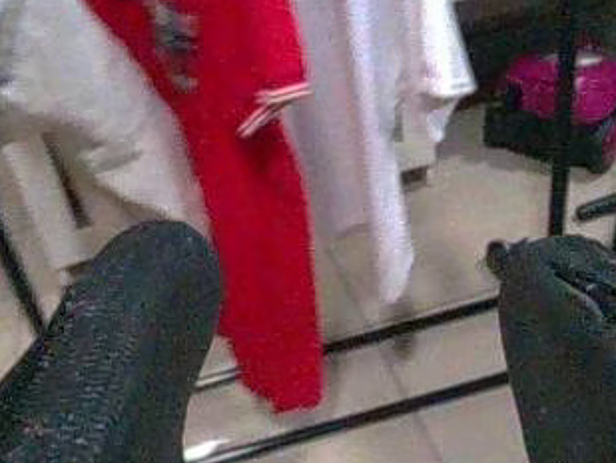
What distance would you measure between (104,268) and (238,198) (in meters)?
0.73

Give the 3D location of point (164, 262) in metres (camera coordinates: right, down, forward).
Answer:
(-0.015, 0.003, 0.088)

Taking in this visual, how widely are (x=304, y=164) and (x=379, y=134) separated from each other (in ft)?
0.33

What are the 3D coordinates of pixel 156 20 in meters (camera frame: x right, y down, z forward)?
(-0.136, -0.189, 0.723)

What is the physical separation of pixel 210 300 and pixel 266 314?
0.82m

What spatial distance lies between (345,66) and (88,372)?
27.33 inches

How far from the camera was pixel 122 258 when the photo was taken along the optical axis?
0.283 feet

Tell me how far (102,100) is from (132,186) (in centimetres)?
9.5

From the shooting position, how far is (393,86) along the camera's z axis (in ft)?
2.42

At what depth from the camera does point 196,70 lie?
73.1 cm

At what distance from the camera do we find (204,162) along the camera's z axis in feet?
2.60

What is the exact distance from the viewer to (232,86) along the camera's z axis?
711 millimetres

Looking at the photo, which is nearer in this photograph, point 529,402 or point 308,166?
point 529,402

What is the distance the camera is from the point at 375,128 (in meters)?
0.76

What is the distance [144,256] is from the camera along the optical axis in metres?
0.09

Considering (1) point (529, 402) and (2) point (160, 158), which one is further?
(2) point (160, 158)

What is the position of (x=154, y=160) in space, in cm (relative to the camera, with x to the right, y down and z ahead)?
(-13.8, -6.4, 73.0)

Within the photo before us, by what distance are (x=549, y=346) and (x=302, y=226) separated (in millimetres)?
743

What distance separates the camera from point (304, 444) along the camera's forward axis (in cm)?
108.2

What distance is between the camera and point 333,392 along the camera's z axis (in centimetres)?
115.1
